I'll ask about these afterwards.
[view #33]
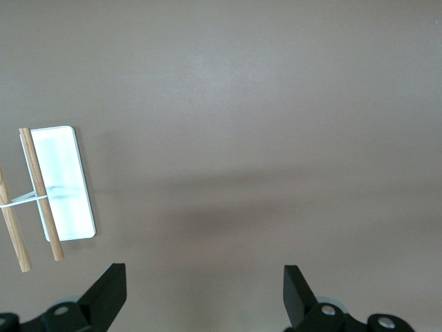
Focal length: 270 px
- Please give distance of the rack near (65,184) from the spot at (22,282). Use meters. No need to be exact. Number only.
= 0.27
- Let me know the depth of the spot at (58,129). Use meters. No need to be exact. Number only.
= 0.53
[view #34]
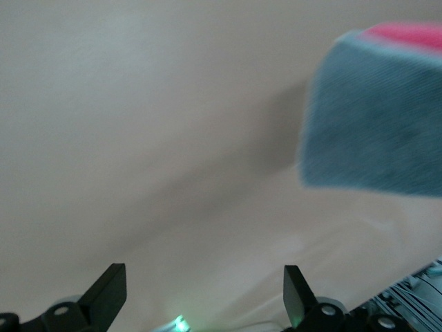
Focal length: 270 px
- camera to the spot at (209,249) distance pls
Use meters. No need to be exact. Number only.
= 0.59
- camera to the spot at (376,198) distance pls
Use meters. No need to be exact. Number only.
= 0.66
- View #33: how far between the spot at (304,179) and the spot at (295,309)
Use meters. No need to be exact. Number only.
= 0.46
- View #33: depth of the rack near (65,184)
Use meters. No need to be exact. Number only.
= 0.55
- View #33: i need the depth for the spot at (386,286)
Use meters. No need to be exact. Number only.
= 0.61
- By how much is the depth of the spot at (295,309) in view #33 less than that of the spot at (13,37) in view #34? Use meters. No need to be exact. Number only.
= 0.27
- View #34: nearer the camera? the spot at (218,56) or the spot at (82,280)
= spot at (218,56)
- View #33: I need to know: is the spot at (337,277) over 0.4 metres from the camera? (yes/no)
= yes
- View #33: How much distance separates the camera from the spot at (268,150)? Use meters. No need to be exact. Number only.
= 0.55
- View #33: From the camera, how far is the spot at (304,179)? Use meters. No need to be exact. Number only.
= 0.56
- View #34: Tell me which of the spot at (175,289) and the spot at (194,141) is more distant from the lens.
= spot at (175,289)
